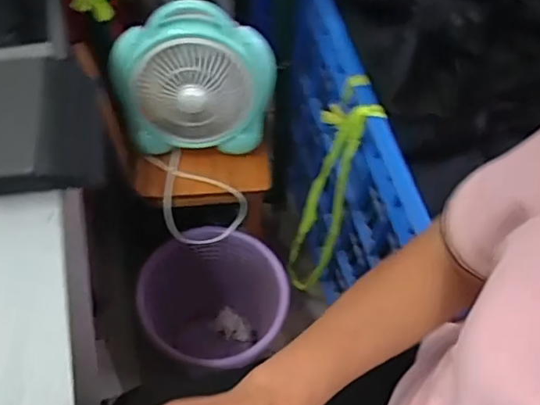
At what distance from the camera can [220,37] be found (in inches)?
31.44

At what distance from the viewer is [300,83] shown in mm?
1117

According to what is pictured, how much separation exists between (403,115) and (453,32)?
16.4 cm

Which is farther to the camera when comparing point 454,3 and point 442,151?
point 454,3

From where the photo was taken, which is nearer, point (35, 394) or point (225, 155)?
point (35, 394)

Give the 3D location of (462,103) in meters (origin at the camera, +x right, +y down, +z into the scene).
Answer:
(0.288, -0.143, 0.902)

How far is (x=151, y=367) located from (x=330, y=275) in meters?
0.410

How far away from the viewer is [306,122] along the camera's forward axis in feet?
3.737

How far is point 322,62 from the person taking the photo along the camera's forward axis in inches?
38.64

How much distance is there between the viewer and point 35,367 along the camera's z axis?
1.469 ft

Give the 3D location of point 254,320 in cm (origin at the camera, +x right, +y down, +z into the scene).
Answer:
(-4.0, 27.6, 122.6)

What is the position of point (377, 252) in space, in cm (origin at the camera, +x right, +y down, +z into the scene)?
(16.7, 8.5, 88.9)

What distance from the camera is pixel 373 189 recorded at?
0.869 metres

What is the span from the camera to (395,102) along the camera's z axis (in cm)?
82.9

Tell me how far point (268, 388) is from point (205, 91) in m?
0.544

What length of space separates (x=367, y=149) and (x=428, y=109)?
10.9 centimetres

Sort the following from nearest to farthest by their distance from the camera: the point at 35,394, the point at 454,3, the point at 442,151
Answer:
1. the point at 35,394
2. the point at 442,151
3. the point at 454,3

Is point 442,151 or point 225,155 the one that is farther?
point 225,155

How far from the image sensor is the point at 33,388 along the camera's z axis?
1.431ft

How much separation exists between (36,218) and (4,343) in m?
0.122

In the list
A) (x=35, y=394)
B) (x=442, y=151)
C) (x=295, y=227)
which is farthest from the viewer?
(x=295, y=227)

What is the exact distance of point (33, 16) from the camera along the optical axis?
627 millimetres

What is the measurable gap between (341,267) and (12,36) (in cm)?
69.5
